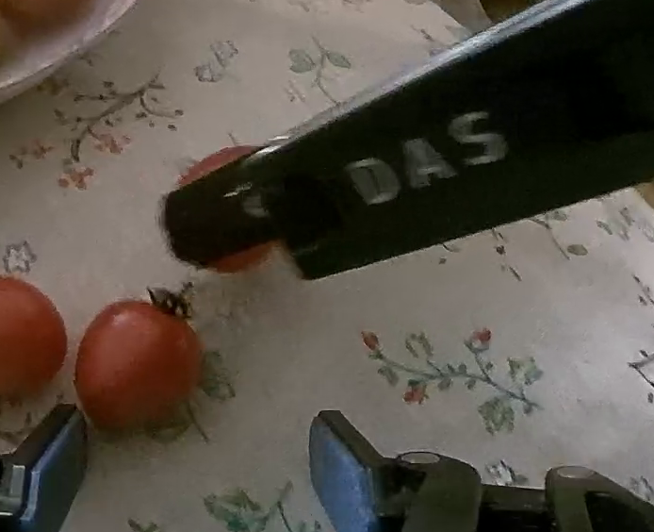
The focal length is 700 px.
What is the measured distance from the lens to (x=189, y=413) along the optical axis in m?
0.171

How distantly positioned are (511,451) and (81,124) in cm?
16.5

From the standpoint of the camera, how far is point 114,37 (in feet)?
0.793

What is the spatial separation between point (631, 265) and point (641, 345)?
0.032m

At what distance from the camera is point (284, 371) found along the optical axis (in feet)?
0.603

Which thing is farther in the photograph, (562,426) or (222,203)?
(562,426)

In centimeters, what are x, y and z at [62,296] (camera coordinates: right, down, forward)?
(-7.1, 0.8, 18.0)

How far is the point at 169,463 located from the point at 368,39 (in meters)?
0.181

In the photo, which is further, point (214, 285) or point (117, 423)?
point (214, 285)

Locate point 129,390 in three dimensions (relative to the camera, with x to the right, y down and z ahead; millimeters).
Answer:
(-44, 28, 154)

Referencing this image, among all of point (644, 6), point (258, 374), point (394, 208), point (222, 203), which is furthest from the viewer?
point (258, 374)

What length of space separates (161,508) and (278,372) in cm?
4.8

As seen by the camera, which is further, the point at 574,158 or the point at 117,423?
the point at 117,423

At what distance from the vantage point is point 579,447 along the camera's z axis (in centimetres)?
19.1

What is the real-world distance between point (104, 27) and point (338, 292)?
0.104 m

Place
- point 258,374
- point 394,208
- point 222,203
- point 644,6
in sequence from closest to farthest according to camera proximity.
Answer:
point 644,6 < point 394,208 < point 222,203 < point 258,374

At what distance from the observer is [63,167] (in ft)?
0.661

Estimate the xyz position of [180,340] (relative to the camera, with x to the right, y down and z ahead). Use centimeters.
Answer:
(-3.4, 1.7, 15.9)

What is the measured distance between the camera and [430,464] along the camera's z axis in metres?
0.109

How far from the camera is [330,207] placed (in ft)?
0.298

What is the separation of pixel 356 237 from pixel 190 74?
168 mm

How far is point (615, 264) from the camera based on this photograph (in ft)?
0.765

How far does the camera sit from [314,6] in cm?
27.4
